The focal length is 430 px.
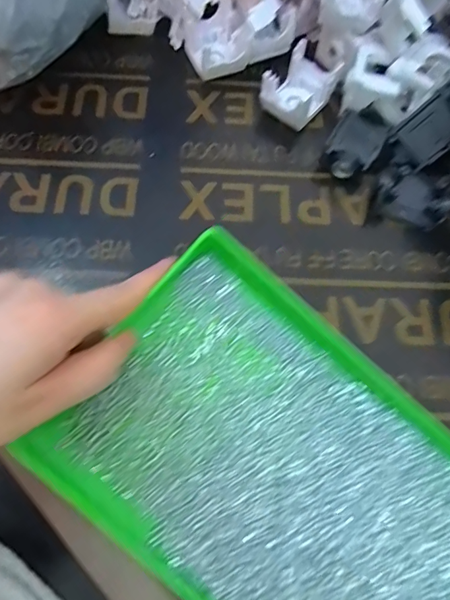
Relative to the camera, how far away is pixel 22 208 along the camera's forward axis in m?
0.339

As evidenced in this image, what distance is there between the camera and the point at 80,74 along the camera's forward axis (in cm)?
38.8

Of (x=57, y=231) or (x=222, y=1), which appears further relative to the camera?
(x=222, y=1)

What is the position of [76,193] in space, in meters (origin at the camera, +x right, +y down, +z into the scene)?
(-0.119, -0.085, 0.346)

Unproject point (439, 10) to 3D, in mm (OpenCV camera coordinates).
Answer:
(170, -230, 344)

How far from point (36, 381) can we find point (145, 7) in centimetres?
35.7

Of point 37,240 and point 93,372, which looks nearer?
point 93,372

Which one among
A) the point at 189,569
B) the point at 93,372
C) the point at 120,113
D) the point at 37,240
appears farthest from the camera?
the point at 120,113

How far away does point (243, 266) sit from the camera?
0.250 meters

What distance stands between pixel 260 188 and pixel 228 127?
67 millimetres

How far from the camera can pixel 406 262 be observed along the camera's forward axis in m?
0.340

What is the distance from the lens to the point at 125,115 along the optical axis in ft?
1.231

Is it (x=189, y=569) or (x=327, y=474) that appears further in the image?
(x=327, y=474)

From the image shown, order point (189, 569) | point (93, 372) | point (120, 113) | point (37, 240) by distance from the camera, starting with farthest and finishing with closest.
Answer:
point (120, 113) > point (37, 240) > point (189, 569) > point (93, 372)

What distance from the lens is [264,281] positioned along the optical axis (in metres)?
0.254

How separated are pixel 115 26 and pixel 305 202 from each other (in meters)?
0.235

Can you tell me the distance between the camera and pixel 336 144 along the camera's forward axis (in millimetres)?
348

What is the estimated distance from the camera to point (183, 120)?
14.81 inches

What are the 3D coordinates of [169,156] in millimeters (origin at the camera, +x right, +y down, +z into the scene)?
(-46, -120, 363)

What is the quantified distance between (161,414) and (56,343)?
0.262 feet

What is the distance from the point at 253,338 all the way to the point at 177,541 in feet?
0.378

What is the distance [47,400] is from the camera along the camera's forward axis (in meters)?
0.184

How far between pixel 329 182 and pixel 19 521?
381 millimetres
